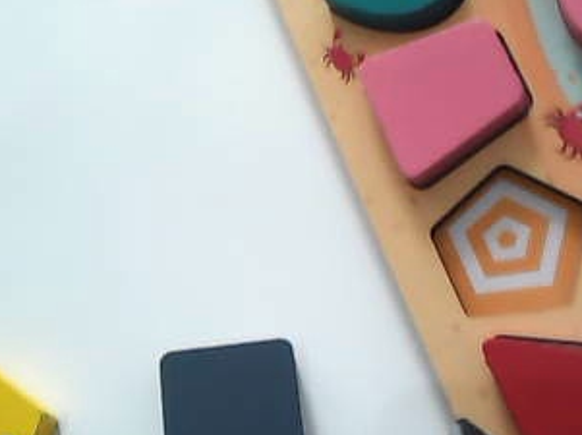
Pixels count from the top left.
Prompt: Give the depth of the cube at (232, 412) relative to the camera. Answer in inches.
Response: 7.8 in

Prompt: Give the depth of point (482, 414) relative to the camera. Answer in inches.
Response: 7.8 in

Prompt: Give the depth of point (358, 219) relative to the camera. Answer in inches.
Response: 8.7 in

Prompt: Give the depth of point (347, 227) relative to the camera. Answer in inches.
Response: 8.7 in

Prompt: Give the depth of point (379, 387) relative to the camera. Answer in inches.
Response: 8.2 in

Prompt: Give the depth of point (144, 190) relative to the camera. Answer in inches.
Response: 9.1 in

